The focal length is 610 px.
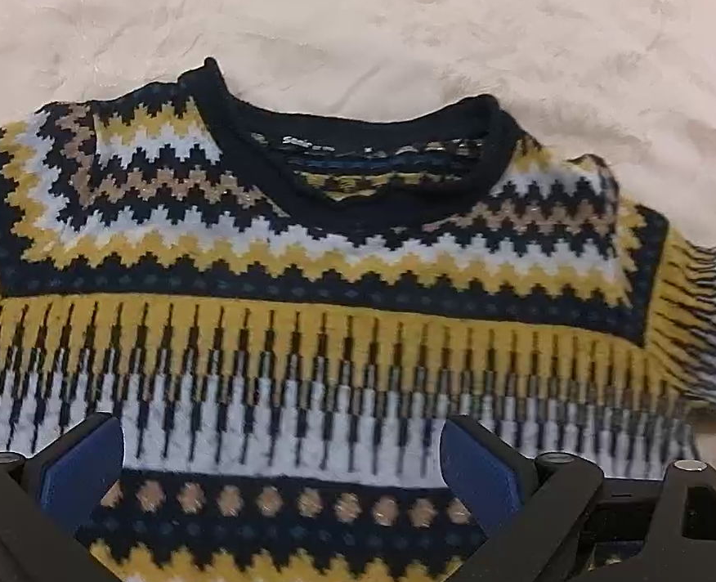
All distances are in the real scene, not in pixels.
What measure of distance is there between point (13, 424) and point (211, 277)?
11.8cm

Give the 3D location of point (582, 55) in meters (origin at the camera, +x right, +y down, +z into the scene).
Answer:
(0.178, -0.179, 0.430)

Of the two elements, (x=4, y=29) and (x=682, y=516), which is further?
(x=4, y=29)

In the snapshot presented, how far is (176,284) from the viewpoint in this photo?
0.937ft

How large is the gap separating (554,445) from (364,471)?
9.6 centimetres

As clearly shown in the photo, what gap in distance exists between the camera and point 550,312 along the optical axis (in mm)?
320

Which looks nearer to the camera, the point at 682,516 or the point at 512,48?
the point at 682,516

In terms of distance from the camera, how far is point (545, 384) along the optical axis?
0.301 metres

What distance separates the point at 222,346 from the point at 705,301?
0.955 feet

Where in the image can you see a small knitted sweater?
(289,272)

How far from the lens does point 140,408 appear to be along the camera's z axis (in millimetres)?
256

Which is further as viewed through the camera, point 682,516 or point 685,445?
point 685,445

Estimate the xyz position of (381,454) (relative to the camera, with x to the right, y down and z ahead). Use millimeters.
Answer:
(11, 73, 271)

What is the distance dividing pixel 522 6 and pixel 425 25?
0.104 m

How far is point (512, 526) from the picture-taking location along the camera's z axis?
0.080 m

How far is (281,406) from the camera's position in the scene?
0.883ft

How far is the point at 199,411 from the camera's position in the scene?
26.1 centimetres

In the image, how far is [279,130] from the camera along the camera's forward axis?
34.3 cm
